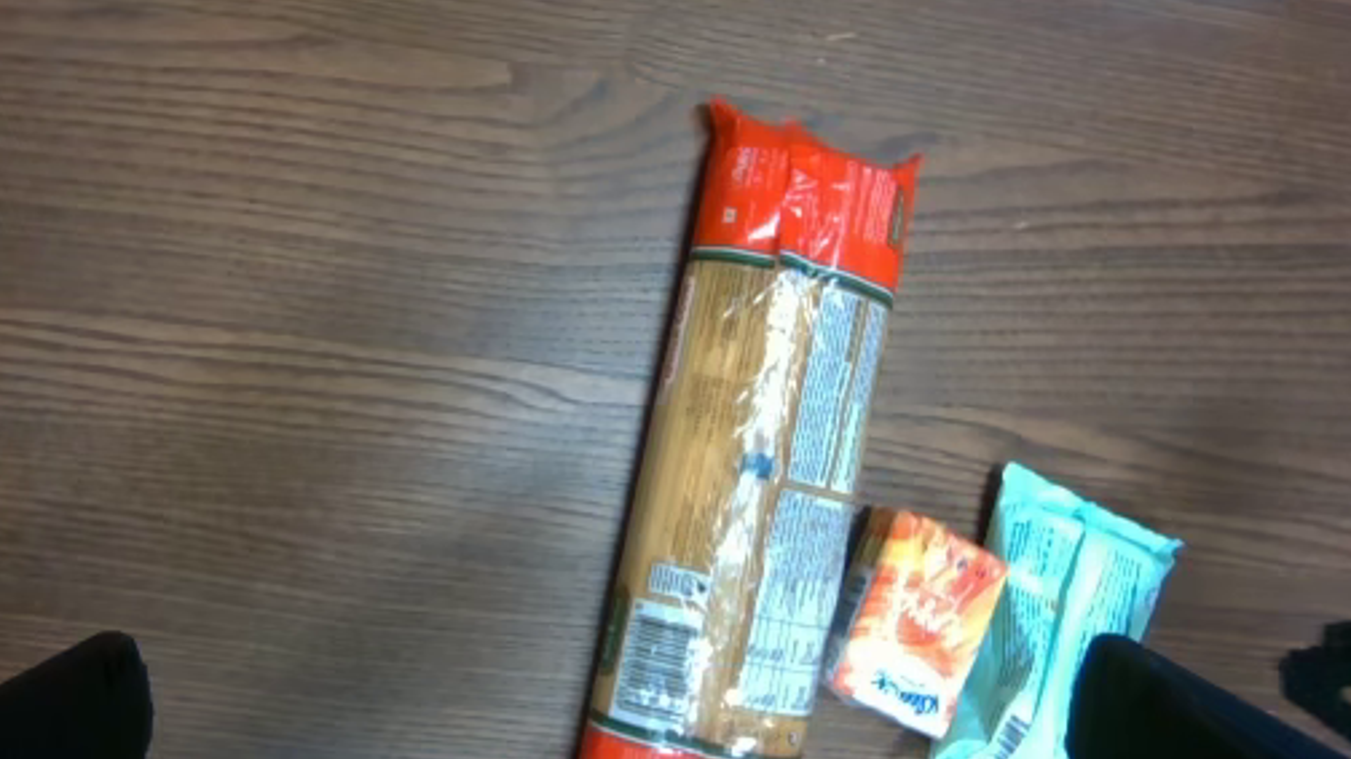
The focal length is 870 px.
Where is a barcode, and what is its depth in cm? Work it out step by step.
Location: (655, 677)
Opposite edges: (647, 726), (667, 610)
Apparent size = sqrt((667 - 647)**2 + (726 - 610)**2) = 118 px
Real size ~ 4.2 cm
Depth = focal length * real size / apparent size = 870 * 4.2 / 118 = 31.0 cm
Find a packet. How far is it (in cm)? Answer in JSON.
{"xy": [1089, 561], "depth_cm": 34.8}
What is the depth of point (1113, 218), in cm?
39.0
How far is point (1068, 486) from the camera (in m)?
0.376
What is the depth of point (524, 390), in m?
0.349
